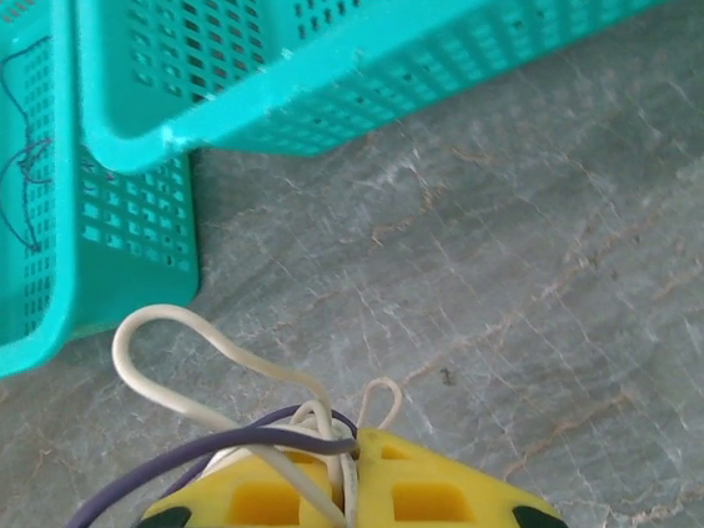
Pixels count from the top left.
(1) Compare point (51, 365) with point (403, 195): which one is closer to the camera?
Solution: Point (403, 195)
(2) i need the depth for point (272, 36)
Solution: 282 mm
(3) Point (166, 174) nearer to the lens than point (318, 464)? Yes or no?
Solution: No
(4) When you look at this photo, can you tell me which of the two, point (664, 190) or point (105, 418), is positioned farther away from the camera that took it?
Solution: Point (105, 418)
